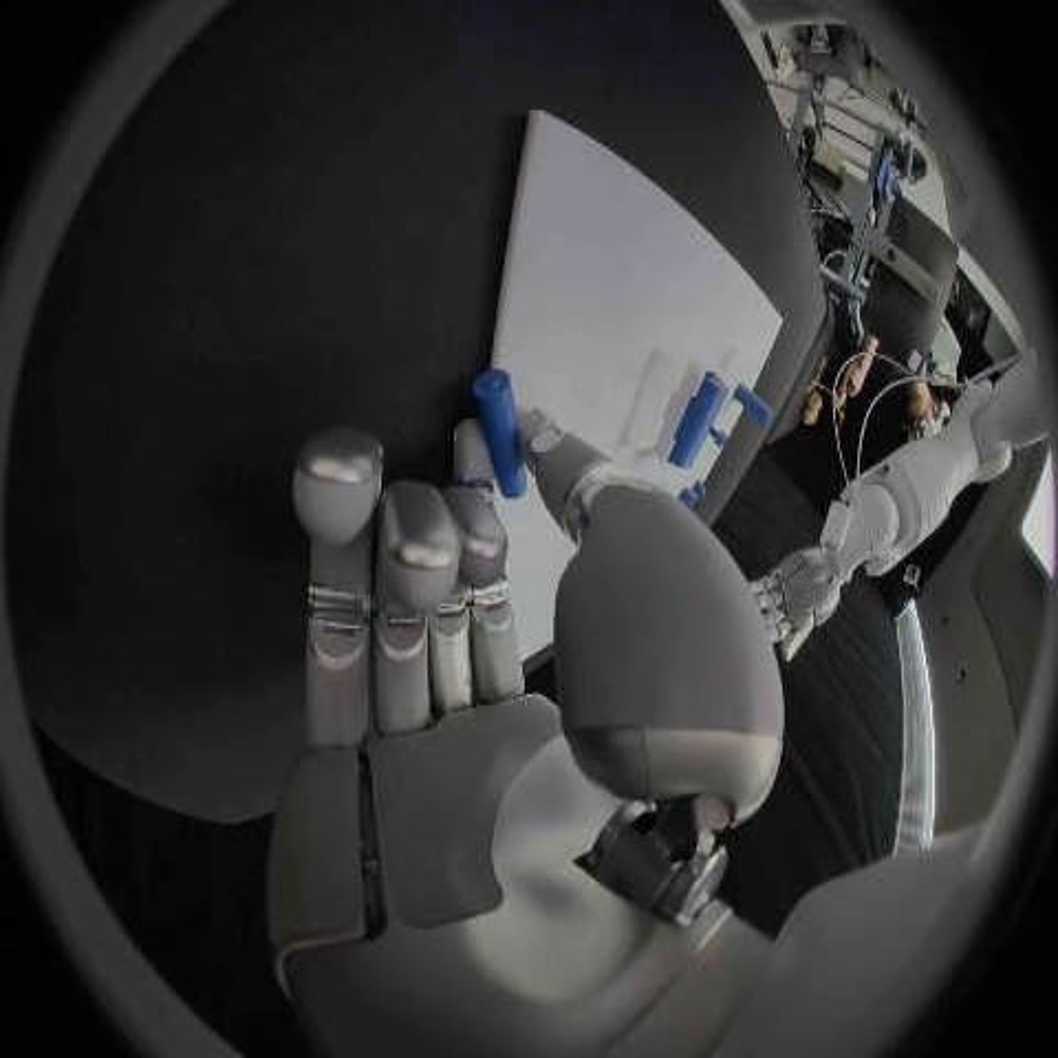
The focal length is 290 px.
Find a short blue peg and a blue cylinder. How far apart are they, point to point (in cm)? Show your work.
Short blue peg: at (501, 430), depth ≈ 12.0 cm
Blue cylinder: at (699, 417), depth ≈ 18.1 cm
Gap across the image ≈ 13.8 cm
Depth gap = 18.1 − 12.0 = 6.1 cm
Total distance = √(gap across the image² + depth gap²) = √(13.8² + 6.1²) = 15.1 cm
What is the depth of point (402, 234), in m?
0.068
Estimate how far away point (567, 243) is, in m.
0.094
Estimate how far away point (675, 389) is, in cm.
19.4
